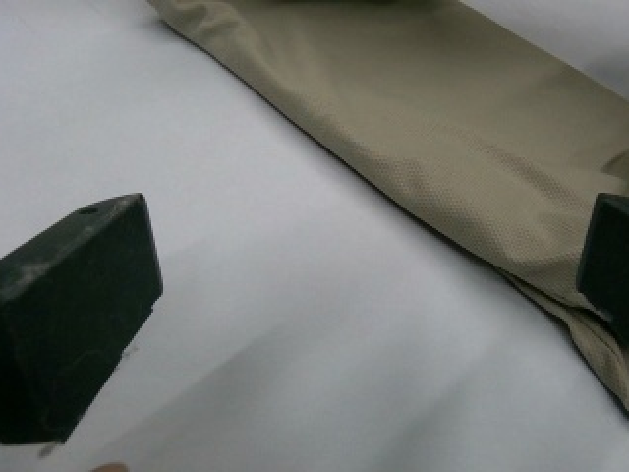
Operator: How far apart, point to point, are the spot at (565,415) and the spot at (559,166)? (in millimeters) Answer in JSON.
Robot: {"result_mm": 94}
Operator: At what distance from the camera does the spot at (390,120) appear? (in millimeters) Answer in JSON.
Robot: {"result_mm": 177}
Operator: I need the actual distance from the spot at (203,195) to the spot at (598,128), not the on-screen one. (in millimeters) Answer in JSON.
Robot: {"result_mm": 187}
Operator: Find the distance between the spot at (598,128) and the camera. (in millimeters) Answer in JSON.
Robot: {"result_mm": 197}
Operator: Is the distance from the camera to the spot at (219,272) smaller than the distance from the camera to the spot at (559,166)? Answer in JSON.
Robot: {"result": true}
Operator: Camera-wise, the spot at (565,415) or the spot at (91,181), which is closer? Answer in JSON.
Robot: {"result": "spot at (565,415)"}
